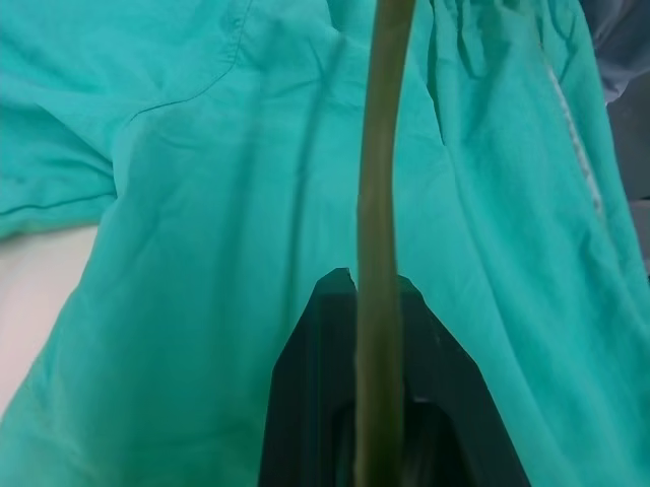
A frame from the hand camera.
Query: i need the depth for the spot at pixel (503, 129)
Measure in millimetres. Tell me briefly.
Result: About 181mm from the camera.
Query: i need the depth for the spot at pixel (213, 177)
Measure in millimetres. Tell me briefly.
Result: About 155mm from the camera.
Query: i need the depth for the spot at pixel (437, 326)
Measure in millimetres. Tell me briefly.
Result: About 73mm from the camera.
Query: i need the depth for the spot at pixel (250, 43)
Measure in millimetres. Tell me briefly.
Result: About 182mm from the camera.
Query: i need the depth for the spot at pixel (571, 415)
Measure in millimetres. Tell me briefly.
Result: About 135mm from the camera.
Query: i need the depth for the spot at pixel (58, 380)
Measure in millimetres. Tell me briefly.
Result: About 107mm from the camera.
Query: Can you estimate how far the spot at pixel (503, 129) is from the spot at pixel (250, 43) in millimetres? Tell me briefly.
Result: roughly 122mm
